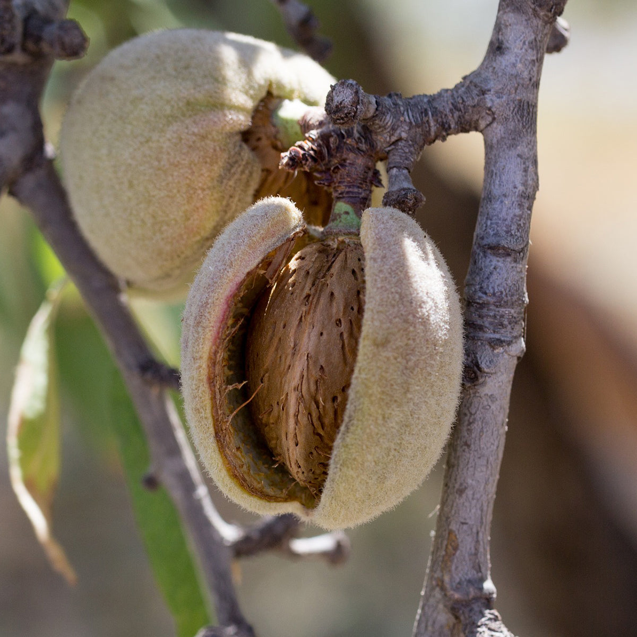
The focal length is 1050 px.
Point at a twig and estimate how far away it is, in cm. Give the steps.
Position in the image: (290, 544)
Edge pixels: (239, 535), (349, 548)
Size in the image = √((349 - 239)² + (548 - 535)²) = 111 px
Actual size ≈ 1.7 cm
Depth = focal length × actual size / size in the image = 1050 × 1.7 / 111 = 16.1 cm
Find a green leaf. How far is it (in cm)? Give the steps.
Position in the image: (37, 430)
Edge pixels: (48, 292), (70, 583)
Size in the image = √((70 - 48)² + (583 - 292)²) = 292 px
Actual size ≈ 4.6 cm
Depth = focal length × actual size / size in the image = 1050 × 4.6 / 292 = 16.5 cm
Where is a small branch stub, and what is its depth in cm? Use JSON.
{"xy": [54, 38], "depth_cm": 14.1}
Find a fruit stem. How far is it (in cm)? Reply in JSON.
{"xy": [289, 121], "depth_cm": 13.3}
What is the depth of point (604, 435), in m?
0.191
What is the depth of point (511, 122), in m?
0.119
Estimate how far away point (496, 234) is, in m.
0.115
